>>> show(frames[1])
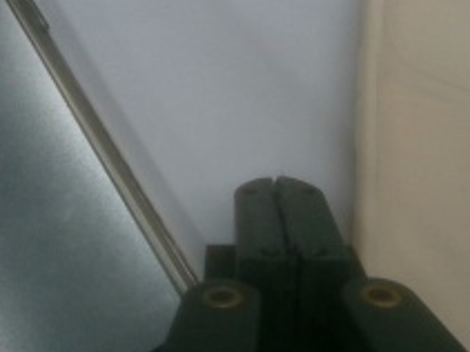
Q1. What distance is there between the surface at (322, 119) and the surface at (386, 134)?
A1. 1.7 centimeters.

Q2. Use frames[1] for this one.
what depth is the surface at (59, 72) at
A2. 12.8 centimeters.

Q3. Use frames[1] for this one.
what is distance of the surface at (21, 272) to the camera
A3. 10.9 centimeters.

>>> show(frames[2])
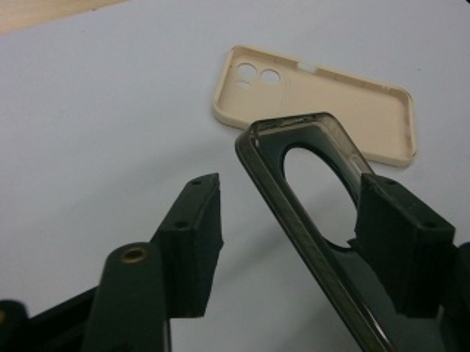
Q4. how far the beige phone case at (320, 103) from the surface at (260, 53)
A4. 7.0 centimeters.

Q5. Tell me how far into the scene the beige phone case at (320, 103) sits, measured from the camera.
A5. 27.2 centimeters.

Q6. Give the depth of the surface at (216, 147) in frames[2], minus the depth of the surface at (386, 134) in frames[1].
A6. 12.0 centimeters.

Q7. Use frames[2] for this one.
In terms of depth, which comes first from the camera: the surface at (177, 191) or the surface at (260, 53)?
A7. The surface at (177, 191).

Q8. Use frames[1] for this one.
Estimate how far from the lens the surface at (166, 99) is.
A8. 12.6 centimeters.

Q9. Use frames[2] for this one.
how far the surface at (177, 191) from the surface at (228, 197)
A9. 3.6 centimeters.

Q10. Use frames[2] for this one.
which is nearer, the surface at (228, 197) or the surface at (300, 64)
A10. The surface at (228, 197).

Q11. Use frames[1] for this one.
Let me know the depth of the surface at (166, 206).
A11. 11.6 centimeters.

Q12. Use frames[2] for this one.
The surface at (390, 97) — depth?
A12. 28.0 centimeters.

